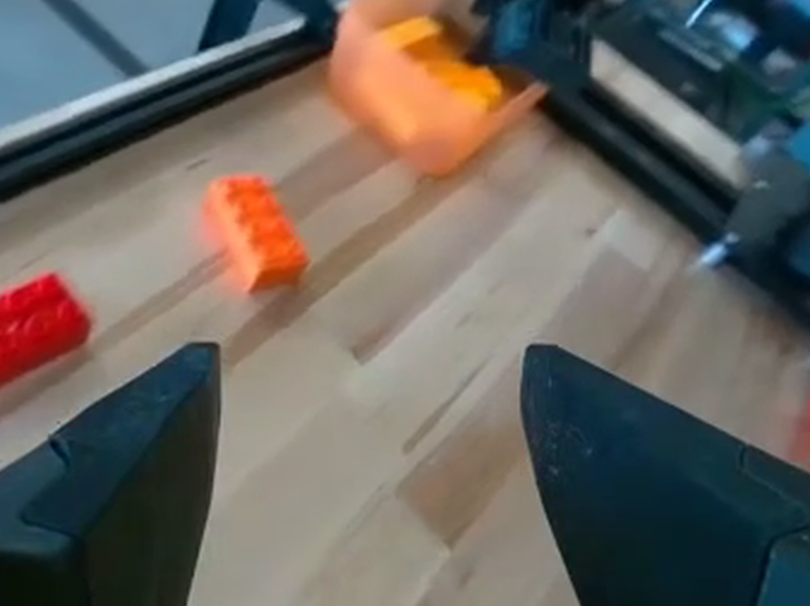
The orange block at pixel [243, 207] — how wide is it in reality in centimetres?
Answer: About 3.7 centimeters.
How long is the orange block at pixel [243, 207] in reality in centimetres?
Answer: About 6.7 centimeters, I think.
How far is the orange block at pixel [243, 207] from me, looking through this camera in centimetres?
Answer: Roughly 41.9 centimeters from the viewpoint.
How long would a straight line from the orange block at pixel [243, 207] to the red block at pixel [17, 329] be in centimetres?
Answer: ~13.8 centimeters
